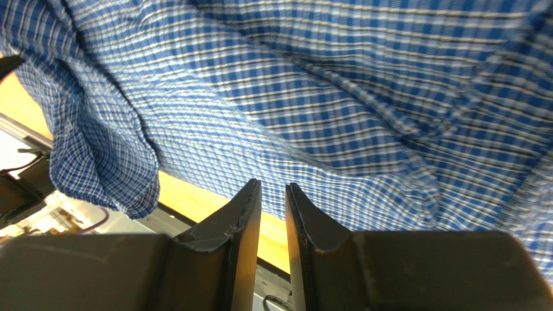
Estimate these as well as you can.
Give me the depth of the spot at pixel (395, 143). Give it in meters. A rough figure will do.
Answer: about 0.14 meters
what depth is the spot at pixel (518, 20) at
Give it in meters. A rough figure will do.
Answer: about 0.09 meters
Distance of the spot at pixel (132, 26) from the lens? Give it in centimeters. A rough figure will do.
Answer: about 18 centimeters
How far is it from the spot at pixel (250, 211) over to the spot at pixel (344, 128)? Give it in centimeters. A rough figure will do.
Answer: about 7 centimeters
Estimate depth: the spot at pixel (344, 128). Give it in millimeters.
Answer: about 145 millimeters
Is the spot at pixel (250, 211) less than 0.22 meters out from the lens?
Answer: yes
